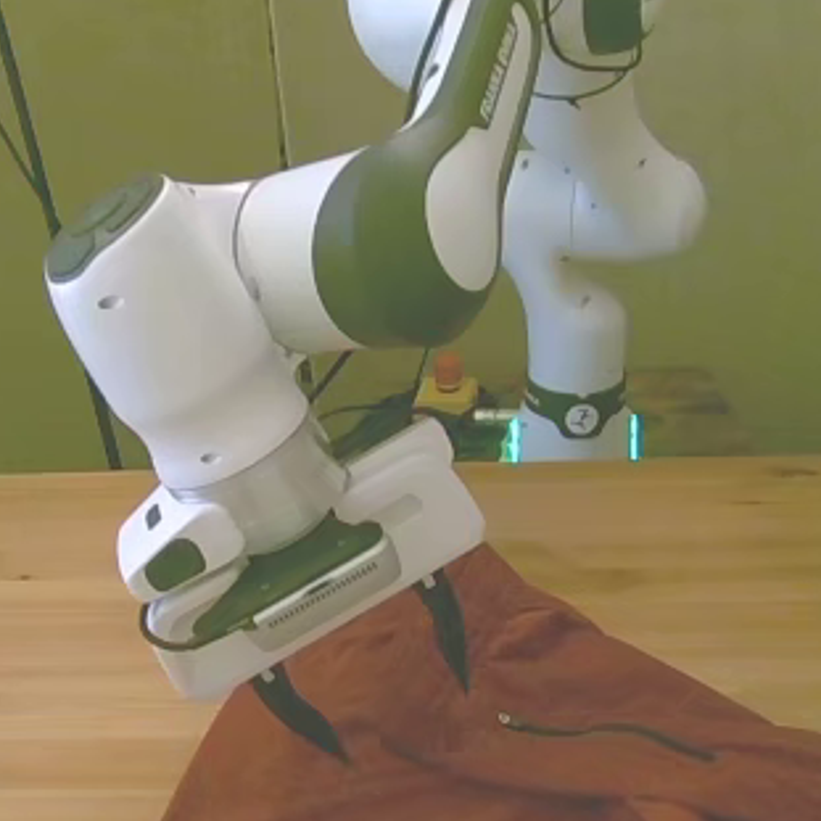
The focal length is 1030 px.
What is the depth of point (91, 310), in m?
0.465
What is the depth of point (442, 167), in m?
0.480
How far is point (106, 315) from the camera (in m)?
0.464
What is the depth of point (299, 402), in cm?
53.0
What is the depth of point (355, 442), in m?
0.562
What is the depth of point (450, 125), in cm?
49.9
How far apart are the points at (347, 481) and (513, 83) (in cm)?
23.3
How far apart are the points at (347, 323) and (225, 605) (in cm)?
17.3
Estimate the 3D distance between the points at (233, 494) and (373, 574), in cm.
10.7
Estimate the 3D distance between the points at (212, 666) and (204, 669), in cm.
0.5
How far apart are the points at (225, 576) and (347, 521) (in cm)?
7.3
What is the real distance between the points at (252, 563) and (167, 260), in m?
0.170
